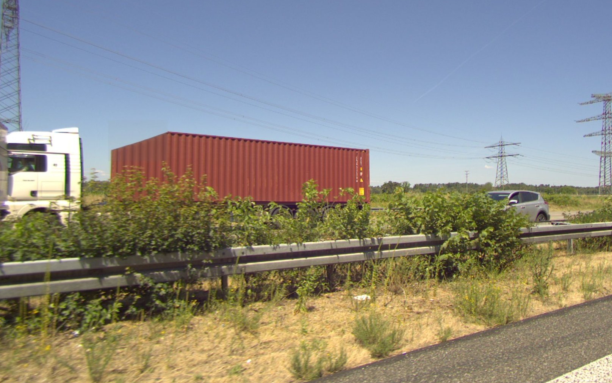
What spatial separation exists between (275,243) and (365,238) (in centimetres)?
134

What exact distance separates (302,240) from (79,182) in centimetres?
256

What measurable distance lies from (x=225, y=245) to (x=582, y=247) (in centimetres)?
737

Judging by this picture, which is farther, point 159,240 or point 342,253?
point 342,253

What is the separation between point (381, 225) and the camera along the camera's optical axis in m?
5.88

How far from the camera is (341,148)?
19319 millimetres

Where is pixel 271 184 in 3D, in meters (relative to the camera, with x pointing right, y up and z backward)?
(-1.60, 0.33, -17.44)

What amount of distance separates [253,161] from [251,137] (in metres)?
1.06

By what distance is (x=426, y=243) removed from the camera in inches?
227

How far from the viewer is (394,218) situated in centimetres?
585

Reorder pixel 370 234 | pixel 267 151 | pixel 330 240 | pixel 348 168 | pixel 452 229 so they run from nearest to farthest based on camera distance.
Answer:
pixel 330 240 → pixel 370 234 → pixel 452 229 → pixel 267 151 → pixel 348 168

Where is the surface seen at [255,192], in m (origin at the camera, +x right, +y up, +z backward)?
(-2.30, -0.03, -17.09)

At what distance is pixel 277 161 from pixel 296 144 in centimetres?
130

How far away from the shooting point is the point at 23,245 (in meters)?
3.61

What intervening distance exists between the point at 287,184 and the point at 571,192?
55472 mm

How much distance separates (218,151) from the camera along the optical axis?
16.4 meters

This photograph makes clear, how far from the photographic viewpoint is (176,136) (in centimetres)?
1560

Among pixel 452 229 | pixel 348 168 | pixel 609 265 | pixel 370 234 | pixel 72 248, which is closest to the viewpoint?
pixel 72 248

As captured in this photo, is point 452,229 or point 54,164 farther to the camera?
point 54,164

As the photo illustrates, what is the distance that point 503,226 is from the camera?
641 centimetres

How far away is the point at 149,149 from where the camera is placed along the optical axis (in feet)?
55.5

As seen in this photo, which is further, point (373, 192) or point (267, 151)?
point (373, 192)

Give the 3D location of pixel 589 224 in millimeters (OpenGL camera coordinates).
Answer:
(6468, -724, -8224)
